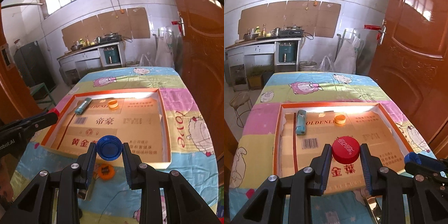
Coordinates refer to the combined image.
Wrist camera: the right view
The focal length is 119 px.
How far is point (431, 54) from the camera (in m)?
0.465
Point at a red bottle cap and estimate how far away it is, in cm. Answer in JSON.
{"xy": [346, 150], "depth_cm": 11.8}
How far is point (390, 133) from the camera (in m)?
0.318
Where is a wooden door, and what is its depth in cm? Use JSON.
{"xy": [425, 58], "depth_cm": 51.4}
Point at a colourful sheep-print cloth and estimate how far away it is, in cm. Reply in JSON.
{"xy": [256, 151], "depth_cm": 19.2}
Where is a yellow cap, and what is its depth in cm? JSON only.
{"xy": [340, 120], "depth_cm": 30.7}
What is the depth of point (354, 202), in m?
0.171
